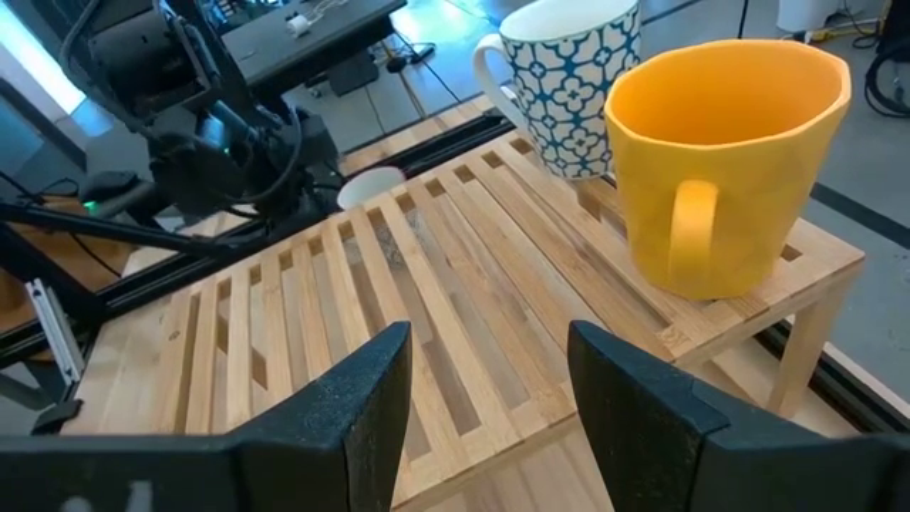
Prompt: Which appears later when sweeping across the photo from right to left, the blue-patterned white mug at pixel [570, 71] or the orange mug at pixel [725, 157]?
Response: The blue-patterned white mug

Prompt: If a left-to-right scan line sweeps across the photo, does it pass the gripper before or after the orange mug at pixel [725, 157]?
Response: Before

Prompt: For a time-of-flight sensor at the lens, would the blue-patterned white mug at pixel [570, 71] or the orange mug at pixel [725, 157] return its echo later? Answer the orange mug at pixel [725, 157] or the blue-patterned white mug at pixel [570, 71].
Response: The blue-patterned white mug

